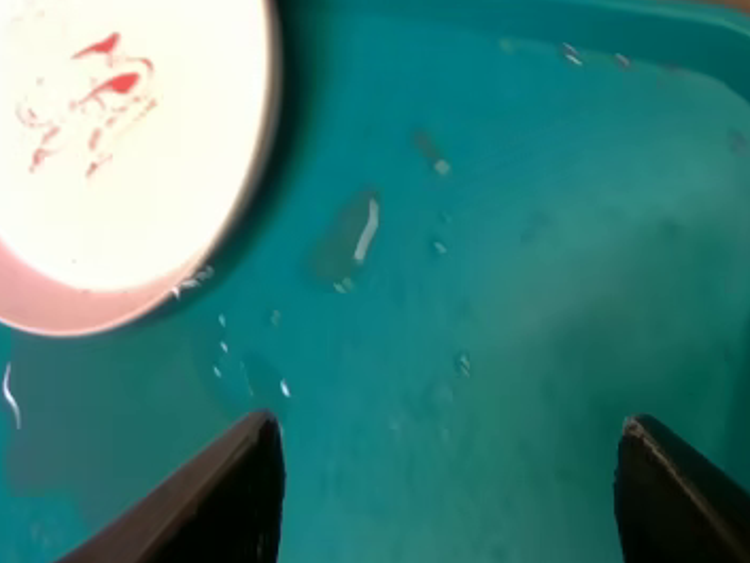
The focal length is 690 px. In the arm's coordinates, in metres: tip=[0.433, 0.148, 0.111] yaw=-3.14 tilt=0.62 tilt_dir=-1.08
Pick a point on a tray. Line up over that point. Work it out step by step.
Tray: pixel (581, 262)
Where the gripper would land: (570, 355)
Gap right in the image: about 0.004 m
Gap up in the image: about 0.027 m
Image right, in the arm's axes = (cos(yaw), sin(yaw)) = (cos(-3.14), sin(-3.14)) = (-1.000, -0.002)
Image up, in the arm's axes = (-sin(yaw), cos(yaw)) = (0.002, -1.000)
Move = gap right * image right + gap up * image up = 0.004 * (-1.000, -0.002) + 0.027 * (0.002, -1.000) = (-0.004, -0.027) m
New position = tip + move = (0.433, 0.148) + (-0.004, -0.027) = (0.429, 0.121) m
Distance to move = sqrt((-0.004)^2 + (-0.027)^2) = 0.027 m
Lined up already (within 0.02 m)? 0.027 >= 0.02, so no
